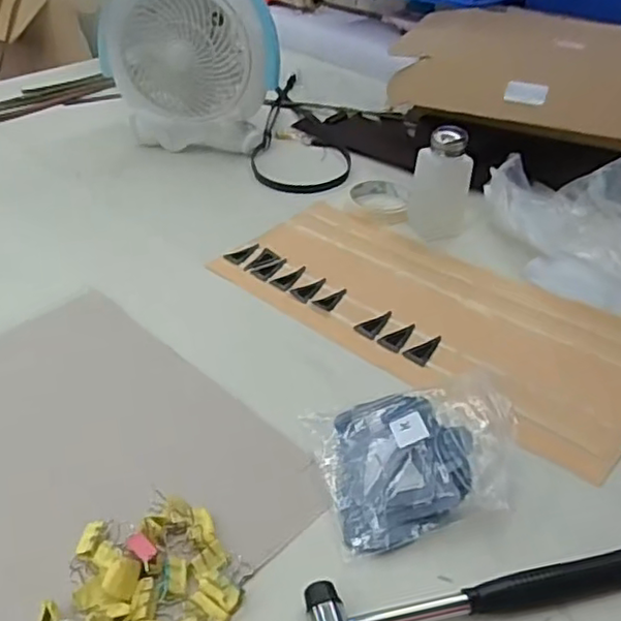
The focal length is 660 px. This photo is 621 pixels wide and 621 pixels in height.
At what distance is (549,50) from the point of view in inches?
39.18

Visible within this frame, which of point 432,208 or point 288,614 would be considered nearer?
point 288,614

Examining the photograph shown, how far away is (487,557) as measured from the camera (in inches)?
19.03

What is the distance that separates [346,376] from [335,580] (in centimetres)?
20.9

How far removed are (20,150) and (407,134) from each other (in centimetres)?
59.2

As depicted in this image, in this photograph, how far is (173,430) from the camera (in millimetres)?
555

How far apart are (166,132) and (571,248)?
22.80 inches

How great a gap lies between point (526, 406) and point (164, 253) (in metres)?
0.420

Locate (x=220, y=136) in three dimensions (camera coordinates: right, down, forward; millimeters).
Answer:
(-133, -256, 962)

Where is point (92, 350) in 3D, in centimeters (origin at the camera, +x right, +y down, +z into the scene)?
(-20.7, 3.8, 61.7)

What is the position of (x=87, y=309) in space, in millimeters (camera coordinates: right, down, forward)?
(-229, -1, 665)

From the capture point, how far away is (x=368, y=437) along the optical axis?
542mm

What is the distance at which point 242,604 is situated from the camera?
1.456 feet

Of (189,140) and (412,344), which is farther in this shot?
(189,140)

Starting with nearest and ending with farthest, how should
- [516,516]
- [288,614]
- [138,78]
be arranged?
[288,614] → [516,516] → [138,78]

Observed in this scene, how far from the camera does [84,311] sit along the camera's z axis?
2.168 ft

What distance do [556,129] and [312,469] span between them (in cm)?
59.0

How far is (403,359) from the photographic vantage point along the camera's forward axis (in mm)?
652

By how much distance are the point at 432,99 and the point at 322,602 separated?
0.762 metres

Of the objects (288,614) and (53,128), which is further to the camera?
(53,128)

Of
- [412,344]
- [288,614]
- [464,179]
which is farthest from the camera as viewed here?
[464,179]

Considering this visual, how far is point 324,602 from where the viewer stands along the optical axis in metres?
0.435

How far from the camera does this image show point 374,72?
1.218m
